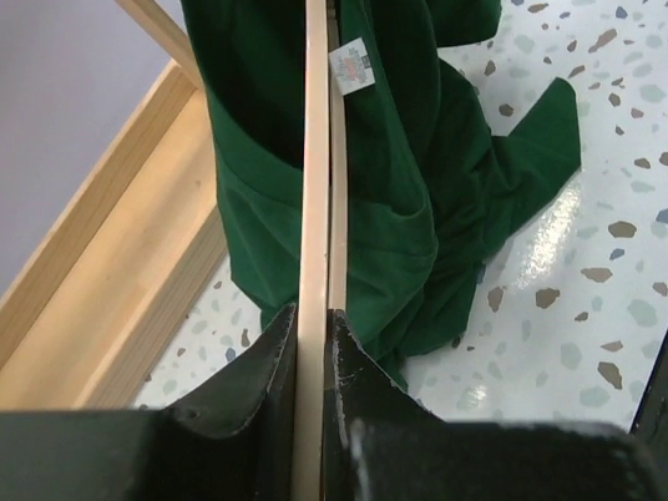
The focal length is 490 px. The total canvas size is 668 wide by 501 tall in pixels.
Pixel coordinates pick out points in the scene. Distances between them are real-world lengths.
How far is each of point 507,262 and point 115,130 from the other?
62.6cm

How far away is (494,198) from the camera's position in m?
0.386

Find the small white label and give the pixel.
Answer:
[350, 64]

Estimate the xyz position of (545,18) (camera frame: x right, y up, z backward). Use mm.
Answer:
(213, 235, -476)

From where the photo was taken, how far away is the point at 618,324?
13.64 inches

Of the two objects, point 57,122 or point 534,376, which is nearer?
point 534,376

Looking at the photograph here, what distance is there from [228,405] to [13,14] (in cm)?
72.8

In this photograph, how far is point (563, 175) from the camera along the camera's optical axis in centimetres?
39.8

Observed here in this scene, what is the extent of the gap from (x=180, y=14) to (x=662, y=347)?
0.783 metres

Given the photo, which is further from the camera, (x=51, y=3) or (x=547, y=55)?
(x=51, y=3)

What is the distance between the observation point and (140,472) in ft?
0.103

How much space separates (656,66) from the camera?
0.406 metres

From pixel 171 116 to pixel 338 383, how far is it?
65.7 cm

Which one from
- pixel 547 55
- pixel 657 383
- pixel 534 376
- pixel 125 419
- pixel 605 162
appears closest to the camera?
pixel 125 419

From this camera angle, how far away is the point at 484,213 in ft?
1.235

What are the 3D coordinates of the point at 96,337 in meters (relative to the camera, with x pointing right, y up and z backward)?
(-0.279, -0.102, -0.575)

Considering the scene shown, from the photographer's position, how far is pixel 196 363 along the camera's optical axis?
1.646ft

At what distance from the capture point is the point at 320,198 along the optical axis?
0.135 meters
